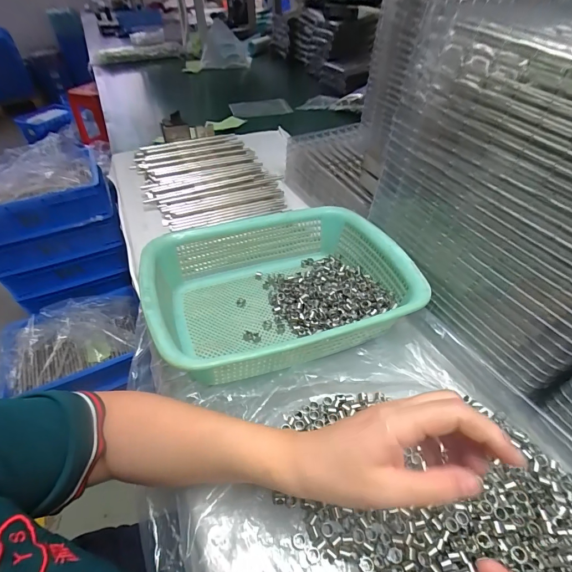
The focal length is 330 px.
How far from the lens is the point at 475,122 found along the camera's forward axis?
30.8 centimetres

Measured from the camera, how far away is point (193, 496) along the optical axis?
26.3 cm

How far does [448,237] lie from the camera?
35.6 centimetres

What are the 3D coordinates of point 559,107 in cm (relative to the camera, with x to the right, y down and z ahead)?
(19.1, -12.3, 25.5)

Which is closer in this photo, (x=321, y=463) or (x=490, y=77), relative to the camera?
(x=321, y=463)

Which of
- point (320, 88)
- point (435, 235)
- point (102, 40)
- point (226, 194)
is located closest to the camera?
point (435, 235)

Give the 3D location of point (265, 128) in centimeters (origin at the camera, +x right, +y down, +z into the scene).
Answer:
(-5.5, -40.1, 90.9)

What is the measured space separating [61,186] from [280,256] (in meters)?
0.83

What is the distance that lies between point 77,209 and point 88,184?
8.5 centimetres

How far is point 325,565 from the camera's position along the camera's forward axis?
0.772 ft

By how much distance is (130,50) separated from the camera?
1.52 meters

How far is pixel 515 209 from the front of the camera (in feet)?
0.98

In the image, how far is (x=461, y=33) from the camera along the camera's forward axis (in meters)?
0.31

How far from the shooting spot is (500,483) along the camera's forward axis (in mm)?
276

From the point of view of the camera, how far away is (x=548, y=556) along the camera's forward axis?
0.23 metres

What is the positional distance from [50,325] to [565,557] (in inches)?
45.89

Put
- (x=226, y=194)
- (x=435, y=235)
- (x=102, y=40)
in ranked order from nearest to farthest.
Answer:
(x=435, y=235) → (x=226, y=194) → (x=102, y=40)

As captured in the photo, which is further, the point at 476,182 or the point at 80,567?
the point at 476,182

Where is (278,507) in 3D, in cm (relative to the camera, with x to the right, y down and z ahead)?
(-0.7, 19.0, 26.4)

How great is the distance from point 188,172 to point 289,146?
0.678 ft

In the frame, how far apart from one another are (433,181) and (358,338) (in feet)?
0.59

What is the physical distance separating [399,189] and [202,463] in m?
0.35

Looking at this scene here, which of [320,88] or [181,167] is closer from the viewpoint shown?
[181,167]
